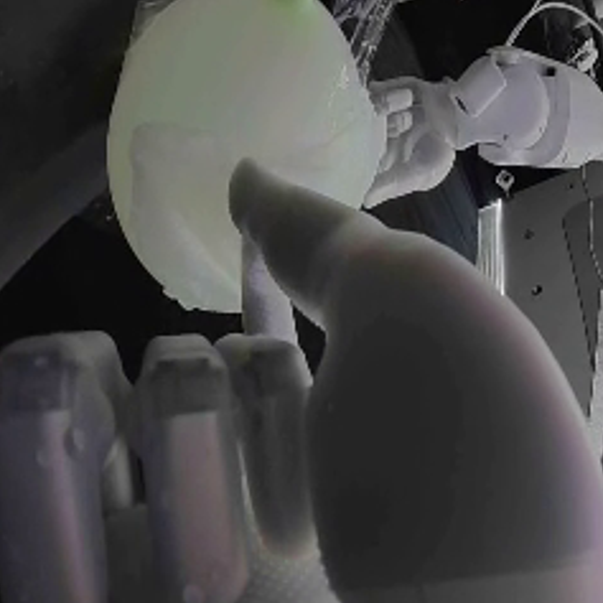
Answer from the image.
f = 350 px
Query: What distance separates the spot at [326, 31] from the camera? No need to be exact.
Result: 6 inches
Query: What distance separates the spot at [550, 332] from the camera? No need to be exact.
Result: 60 inches
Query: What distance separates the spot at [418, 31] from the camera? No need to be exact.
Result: 82 inches
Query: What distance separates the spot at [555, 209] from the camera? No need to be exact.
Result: 74 inches
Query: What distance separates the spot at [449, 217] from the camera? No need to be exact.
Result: 79 inches
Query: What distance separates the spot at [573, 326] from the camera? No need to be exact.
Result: 56 inches
